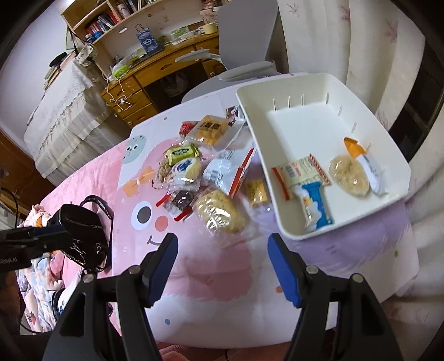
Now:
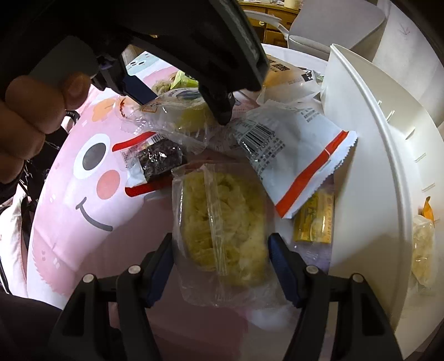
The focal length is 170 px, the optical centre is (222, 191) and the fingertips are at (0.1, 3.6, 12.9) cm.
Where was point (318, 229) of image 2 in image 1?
[258, 196]
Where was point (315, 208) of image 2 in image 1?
[253, 189]
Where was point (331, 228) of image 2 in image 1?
[265, 193]
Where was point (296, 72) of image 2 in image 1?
[224, 124]
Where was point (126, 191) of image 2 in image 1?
[175, 219]
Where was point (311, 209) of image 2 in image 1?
[252, 190]
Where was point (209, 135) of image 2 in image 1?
[198, 181]
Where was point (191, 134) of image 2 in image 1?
[191, 185]
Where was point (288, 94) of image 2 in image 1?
[225, 140]
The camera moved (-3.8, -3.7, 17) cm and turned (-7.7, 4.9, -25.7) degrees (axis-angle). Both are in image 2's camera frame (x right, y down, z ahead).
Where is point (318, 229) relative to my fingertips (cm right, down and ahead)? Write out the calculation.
Same point in image 1: (258, 196)
Lens distortion: too large to triangulate
Depth: about 11.1 cm
Right of the camera: about 7.3 cm
Down from the camera: about 2.9 cm
From the fingertips = (right, down, depth) - fingertips = (7.3, 2.9, 11.1) - (0.1, 3.6, 12.9) = (7.2, -0.7, -1.8) cm
If I closed now, would that point be between the fingertips? no
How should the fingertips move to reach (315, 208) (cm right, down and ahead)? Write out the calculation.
Same point in image 1: (253, 189)
Lens distortion: too large to triangulate
Depth: about 11.7 cm
Right of the camera: about 7.1 cm
Down from the camera: about 1.3 cm
From the fingertips = (right, down, depth) - fingertips = (7.1, 1.3, 11.7) - (0.1, 3.6, 12.9) = (7.0, -2.3, -1.2) cm
If I closed now, would that point be between the fingertips? no
